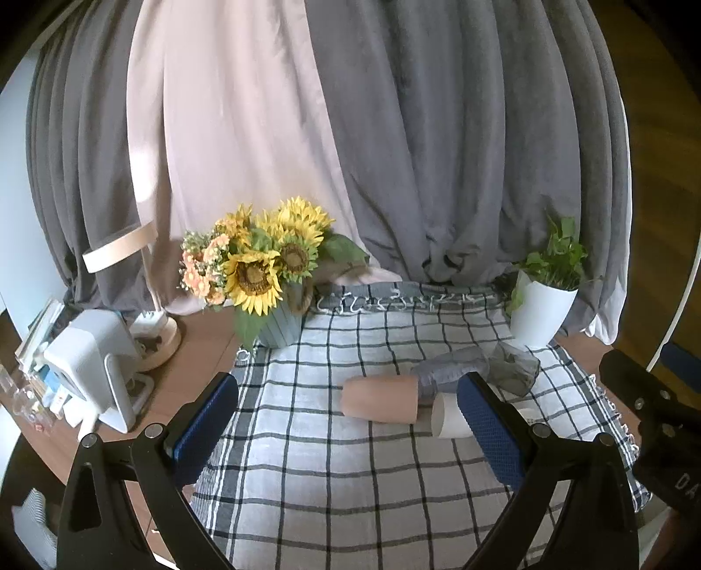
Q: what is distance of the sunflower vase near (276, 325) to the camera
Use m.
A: 0.485m.
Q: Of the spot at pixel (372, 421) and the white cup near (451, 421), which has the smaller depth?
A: The white cup near (451, 421).
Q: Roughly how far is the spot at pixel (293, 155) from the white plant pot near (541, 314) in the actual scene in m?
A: 0.575m.
